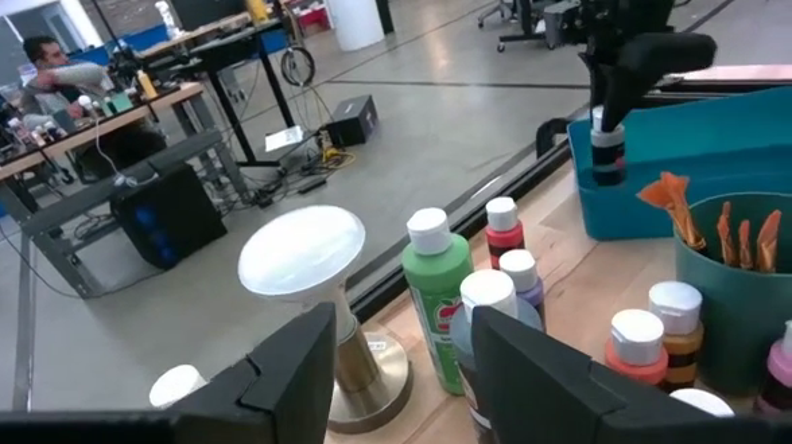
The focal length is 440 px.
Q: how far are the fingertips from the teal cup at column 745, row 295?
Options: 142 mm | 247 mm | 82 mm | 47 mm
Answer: 247 mm
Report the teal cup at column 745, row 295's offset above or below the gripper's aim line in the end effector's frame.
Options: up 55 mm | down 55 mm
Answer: down 55 mm
